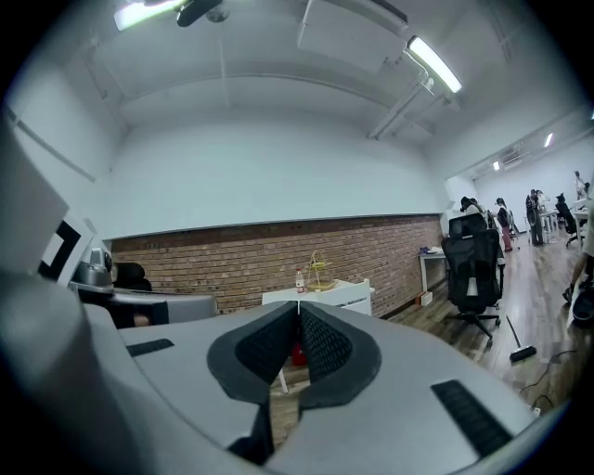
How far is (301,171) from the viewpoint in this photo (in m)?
1.467

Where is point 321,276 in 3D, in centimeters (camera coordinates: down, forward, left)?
(44.1, 146.2, -25.2)

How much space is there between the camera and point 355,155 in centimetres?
170.2

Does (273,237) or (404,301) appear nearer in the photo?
(273,237)

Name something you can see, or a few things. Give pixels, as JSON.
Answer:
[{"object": "table", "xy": [325, 289]}]

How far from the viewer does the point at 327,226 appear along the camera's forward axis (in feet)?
5.160

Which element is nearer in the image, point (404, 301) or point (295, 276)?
point (295, 276)

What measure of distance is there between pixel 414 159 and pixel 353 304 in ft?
9.995

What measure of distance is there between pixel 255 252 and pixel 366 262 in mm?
1293

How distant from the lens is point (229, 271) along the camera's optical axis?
1.265m

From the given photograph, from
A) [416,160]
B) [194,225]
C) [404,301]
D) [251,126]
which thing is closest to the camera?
[194,225]

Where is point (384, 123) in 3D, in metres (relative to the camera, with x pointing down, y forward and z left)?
(-1.695, 1.586, -1.308)

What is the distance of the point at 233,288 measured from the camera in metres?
1.244

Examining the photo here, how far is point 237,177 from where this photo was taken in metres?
1.300

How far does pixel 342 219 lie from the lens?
163.6cm

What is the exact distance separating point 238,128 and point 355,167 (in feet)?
5.082

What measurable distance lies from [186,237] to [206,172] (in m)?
0.702

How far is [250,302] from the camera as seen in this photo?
4.124ft
